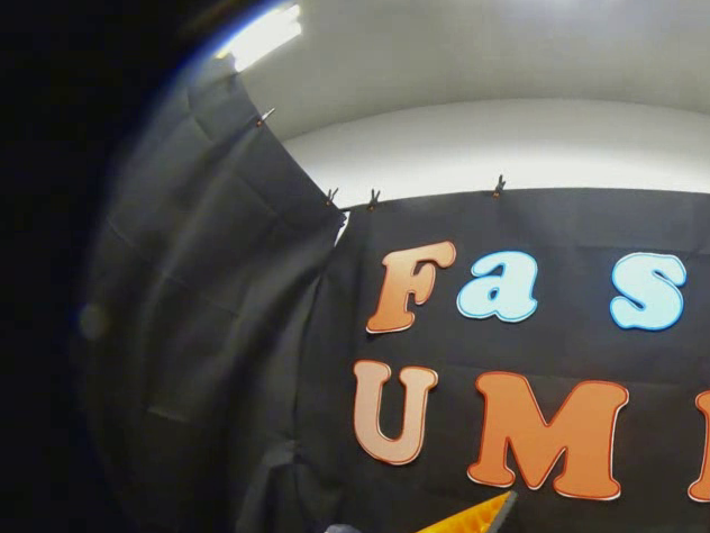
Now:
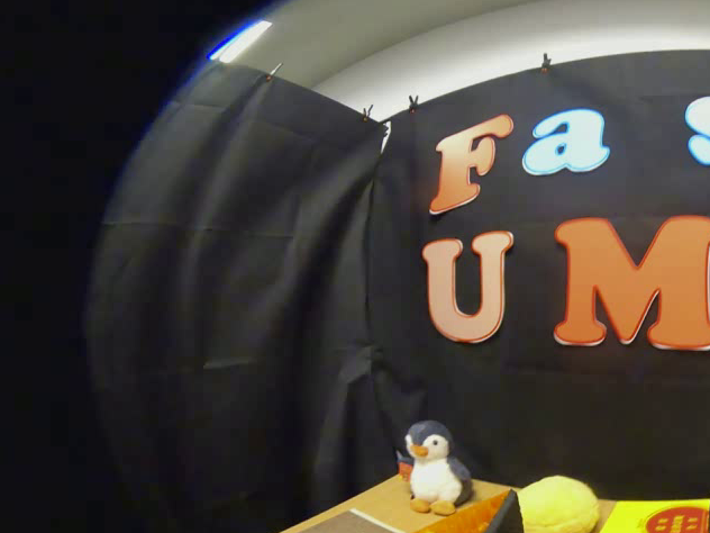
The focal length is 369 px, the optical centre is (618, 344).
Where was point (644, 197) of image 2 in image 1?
[562, 355]
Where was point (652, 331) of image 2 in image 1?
[557, 481]
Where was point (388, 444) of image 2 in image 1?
[305, 531]
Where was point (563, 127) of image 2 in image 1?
[499, 269]
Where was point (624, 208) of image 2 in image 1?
[542, 364]
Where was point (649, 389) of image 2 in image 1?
[550, 532]
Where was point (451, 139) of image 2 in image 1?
[397, 256]
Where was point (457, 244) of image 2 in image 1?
[386, 370]
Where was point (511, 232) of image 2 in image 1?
[436, 371]
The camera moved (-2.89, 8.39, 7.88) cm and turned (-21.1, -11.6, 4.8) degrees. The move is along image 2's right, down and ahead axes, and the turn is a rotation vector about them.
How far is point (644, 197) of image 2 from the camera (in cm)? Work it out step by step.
In image 1: (562, 355)
Lens distortion: too large to triangulate
Depth by eye ≈ 77.3 cm
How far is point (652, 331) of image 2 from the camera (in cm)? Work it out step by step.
In image 1: (557, 481)
Lens distortion: too large to triangulate
Depth by eye ≈ 78.3 cm
